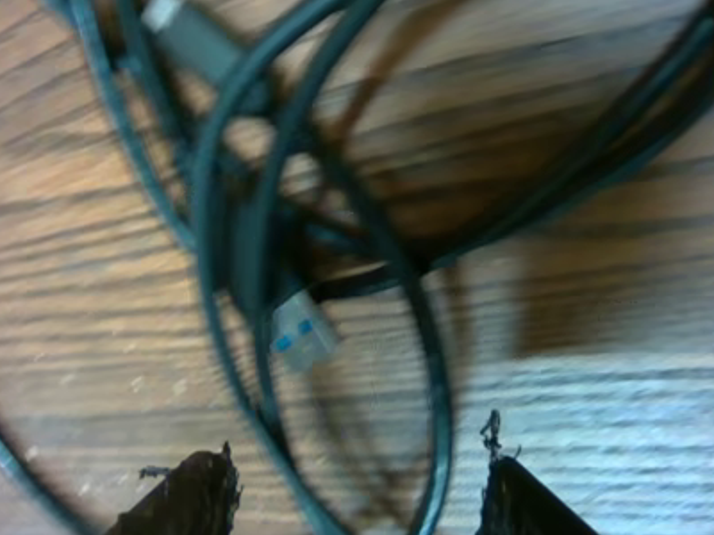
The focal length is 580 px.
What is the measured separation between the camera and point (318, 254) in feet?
0.398

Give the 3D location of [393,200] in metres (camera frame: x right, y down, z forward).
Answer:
(0.007, -0.013, 0.113)

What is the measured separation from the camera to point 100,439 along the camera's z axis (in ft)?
0.527

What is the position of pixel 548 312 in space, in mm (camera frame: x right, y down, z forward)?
(37, 9, 110)

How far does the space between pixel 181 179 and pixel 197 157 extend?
0.063ft

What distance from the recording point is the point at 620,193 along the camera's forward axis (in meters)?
0.100

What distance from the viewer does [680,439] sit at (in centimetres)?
10.9

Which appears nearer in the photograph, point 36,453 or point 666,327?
point 666,327

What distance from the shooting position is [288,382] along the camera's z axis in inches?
5.29

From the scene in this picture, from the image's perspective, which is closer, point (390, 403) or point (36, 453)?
point (390, 403)

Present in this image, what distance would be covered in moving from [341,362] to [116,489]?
8.6 cm

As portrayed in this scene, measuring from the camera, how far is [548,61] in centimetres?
9.7

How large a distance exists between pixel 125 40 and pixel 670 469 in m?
0.139

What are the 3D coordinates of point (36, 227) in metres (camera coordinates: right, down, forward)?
(-0.080, -0.010, 0.145)

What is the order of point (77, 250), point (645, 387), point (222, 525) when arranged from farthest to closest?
1. point (77, 250)
2. point (645, 387)
3. point (222, 525)

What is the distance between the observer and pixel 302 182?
0.118 meters

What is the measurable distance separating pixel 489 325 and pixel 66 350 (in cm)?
11.2

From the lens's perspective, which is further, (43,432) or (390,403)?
(43,432)

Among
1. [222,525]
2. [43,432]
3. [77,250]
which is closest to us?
[222,525]

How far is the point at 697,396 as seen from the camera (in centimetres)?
10.6

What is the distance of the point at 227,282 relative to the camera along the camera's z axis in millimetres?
115

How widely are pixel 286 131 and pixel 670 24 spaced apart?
0.065 meters
